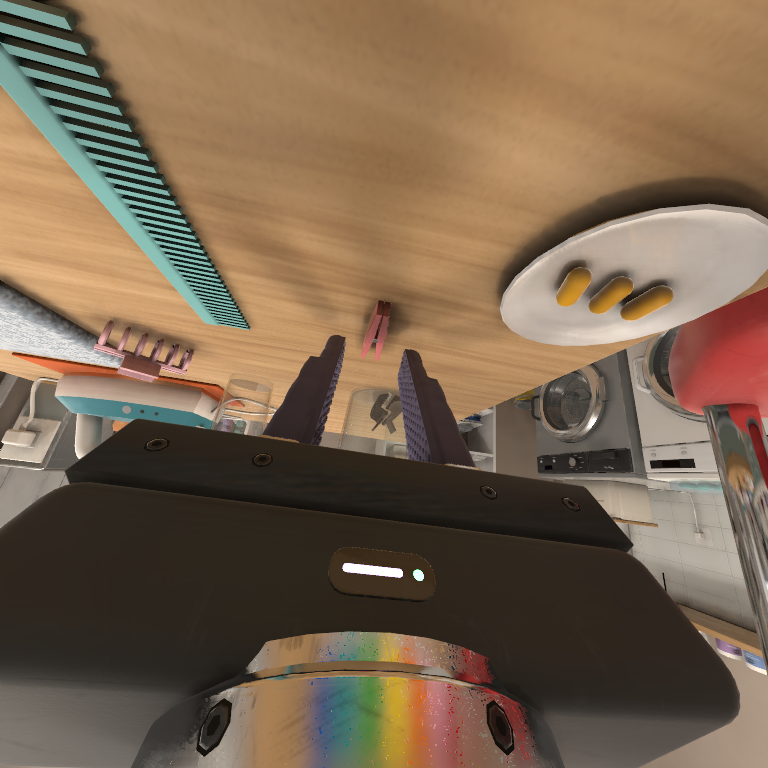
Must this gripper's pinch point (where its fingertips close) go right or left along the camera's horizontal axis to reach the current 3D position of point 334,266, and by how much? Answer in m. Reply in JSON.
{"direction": "left", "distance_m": 0.019}

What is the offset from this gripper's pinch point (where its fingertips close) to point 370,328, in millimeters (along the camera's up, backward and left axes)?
(19, 12, 1)

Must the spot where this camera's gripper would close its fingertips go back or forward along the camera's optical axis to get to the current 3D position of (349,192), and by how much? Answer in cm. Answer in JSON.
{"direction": "back", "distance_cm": 9.2}

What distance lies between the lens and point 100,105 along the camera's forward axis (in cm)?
9.3

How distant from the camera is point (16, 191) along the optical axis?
0.445ft

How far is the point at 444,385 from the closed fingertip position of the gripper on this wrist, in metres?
0.135

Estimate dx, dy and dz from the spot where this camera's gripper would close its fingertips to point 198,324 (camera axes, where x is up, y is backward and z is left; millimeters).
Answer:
(33, -41, 153)

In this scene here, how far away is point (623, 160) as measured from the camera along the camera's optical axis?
9.3 centimetres

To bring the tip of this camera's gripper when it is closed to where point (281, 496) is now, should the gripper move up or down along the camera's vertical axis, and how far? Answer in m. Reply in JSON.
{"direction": "down", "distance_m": 0.043}

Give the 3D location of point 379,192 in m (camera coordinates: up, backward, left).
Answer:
(0.076, -0.114, 0.002)

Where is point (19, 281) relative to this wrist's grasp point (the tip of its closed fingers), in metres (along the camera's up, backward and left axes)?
(0.059, -0.008, 0.267)

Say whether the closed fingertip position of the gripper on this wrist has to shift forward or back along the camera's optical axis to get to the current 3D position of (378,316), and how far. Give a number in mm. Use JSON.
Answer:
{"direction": "back", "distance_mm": 28}

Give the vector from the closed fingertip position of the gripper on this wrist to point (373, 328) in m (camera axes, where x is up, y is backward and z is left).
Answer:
(0.019, 0.012, -0.001)

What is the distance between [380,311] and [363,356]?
0.068 meters

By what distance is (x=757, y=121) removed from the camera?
0.264ft

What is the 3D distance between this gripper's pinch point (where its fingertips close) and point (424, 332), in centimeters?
4.4

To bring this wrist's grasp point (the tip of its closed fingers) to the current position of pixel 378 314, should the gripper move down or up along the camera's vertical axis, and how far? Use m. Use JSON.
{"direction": "up", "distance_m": 0.025}

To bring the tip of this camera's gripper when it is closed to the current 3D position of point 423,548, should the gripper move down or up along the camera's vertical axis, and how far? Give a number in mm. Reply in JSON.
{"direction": "down", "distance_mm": 51}
